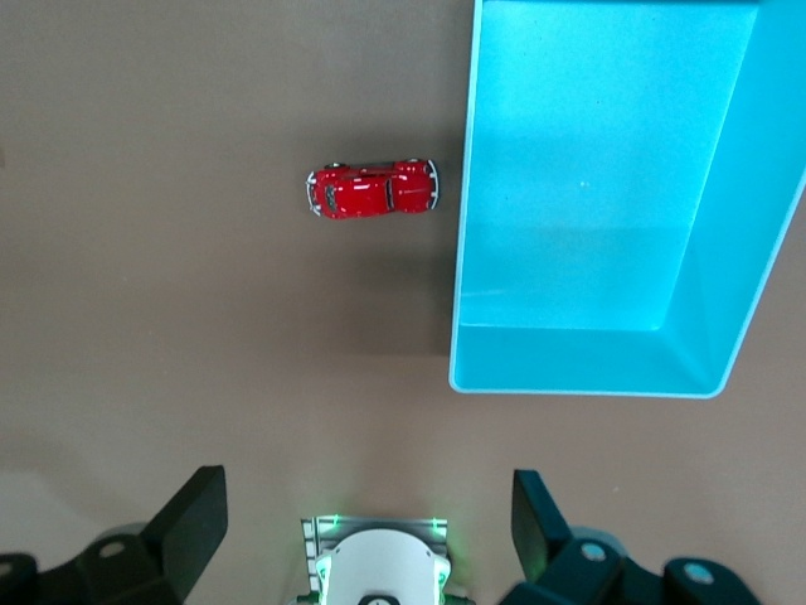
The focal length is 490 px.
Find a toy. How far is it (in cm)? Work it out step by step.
Pixel: (373, 190)
Opposite edges: (308, 194), (438, 185)
Span in pixels = sqrt((438 - 308)^2 + (194 - 185)^2) = 130 px
Physical span ≈ 11.7 cm
Depth = focal length * physical span / span in pixels = 490 * 11.7 / 130 = 44.1 cm
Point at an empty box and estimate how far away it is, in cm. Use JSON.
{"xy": [605, 164], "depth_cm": 43.6}
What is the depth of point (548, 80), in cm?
40.4
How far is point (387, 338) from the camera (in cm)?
52.2
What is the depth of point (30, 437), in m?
0.592
